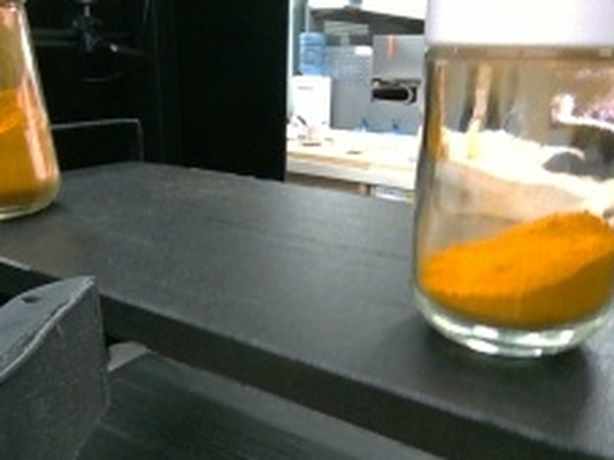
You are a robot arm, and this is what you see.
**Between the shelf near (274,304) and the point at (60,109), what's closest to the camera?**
the shelf near (274,304)

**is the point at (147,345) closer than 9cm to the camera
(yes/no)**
no

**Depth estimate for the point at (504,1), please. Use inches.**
about 5.1in

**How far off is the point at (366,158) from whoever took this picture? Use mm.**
about 1624mm

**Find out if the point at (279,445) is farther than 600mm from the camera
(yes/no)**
no

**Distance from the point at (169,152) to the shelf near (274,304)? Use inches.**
about 49.1in

